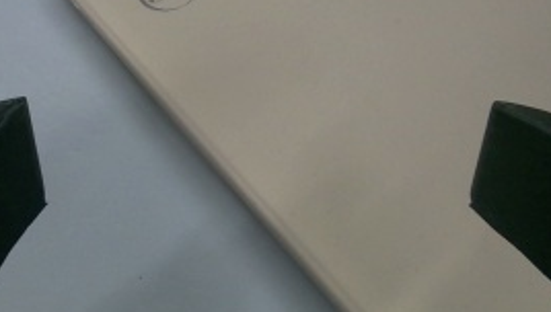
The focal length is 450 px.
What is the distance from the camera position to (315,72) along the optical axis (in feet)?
0.618

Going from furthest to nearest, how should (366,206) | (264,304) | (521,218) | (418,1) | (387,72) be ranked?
1. (418,1)
2. (387,72)
3. (366,206)
4. (264,304)
5. (521,218)

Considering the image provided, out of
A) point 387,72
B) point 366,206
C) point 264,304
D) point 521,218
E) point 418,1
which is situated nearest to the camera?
point 521,218

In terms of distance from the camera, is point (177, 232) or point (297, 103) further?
point (297, 103)

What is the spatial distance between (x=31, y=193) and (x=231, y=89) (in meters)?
0.106

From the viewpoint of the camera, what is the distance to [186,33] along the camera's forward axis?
0.189 m

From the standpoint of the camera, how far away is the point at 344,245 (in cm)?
15.4

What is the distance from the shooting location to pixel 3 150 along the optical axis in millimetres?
73

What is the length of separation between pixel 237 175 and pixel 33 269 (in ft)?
0.235

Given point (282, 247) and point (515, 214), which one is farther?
point (282, 247)

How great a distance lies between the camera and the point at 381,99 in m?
0.187

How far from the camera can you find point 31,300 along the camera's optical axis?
0.131m

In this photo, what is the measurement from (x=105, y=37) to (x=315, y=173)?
101 millimetres

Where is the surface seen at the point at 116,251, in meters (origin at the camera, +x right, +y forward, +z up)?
(-0.052, 0.142, -0.031)

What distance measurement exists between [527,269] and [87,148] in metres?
0.157

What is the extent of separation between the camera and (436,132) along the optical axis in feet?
0.599

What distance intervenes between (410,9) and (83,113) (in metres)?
0.157

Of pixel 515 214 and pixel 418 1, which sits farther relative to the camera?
pixel 418 1

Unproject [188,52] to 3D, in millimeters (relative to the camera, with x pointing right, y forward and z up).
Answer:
(-37, 184, 44)

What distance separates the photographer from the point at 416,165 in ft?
0.570

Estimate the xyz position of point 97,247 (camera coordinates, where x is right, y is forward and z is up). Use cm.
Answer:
(-5.8, 14.1, -3.0)

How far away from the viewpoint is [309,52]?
0.194 meters

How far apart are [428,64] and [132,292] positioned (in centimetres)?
15.2
